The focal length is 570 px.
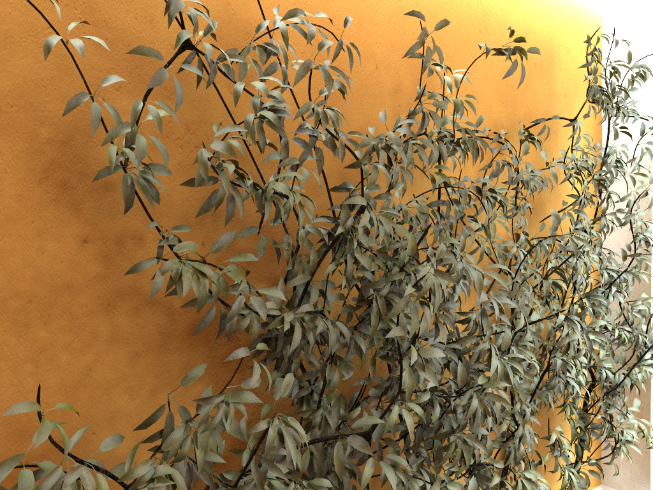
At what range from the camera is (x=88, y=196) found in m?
1.40

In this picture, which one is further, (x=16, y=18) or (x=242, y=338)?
(x=242, y=338)

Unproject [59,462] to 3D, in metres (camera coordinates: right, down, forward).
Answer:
(-0.64, 0.52, 1.36)

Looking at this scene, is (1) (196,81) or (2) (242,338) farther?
(2) (242,338)

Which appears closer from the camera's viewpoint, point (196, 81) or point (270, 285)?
point (196, 81)

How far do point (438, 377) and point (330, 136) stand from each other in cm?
77

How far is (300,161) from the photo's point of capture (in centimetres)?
151

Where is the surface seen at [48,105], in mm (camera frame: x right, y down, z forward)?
(-656, -329, 1336)

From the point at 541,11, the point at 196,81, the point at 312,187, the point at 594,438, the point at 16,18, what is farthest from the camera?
the point at 594,438

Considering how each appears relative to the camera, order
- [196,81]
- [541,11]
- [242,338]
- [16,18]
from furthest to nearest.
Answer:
[541,11]
[242,338]
[196,81]
[16,18]

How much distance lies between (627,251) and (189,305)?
2461 millimetres

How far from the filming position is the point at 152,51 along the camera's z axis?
4.16ft

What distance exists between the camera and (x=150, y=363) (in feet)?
4.91

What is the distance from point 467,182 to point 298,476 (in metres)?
1.30

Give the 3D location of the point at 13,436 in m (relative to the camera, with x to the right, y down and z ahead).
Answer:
(-0.72, 0.44, 1.30)

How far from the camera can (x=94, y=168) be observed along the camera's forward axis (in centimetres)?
140

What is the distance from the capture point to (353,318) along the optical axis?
1942mm

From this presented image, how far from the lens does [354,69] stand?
1.93 meters

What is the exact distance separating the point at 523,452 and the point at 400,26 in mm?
1547

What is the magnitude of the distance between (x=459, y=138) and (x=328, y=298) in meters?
0.80

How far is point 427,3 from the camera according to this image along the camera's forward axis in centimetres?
216

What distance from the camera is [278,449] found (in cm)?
115

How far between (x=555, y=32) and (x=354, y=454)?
2203 millimetres
